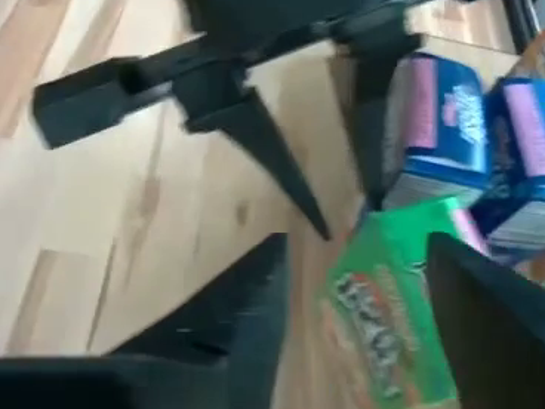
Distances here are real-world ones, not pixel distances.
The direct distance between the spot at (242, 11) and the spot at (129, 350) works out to 86 millimeters.
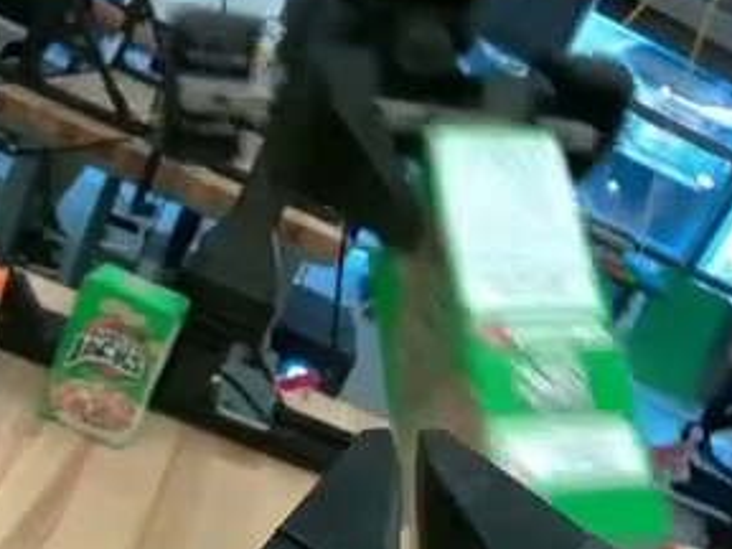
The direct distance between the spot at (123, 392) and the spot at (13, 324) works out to 150 millimeters.
